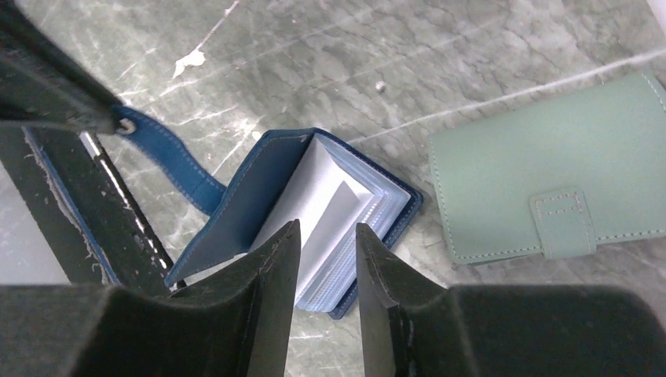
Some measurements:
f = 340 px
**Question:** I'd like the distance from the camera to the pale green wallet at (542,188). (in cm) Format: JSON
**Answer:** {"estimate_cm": 16.1}

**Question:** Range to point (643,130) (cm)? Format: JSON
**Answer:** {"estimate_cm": 14.8}

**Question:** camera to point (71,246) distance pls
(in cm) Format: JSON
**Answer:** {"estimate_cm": 32.7}

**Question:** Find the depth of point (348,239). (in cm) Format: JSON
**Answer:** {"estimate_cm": 20.4}

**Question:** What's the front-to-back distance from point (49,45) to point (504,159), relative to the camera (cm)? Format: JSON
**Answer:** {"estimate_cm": 3.5}

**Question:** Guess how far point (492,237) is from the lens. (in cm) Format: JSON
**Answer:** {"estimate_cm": 16.8}

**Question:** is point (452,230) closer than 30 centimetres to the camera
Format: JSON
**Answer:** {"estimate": true}

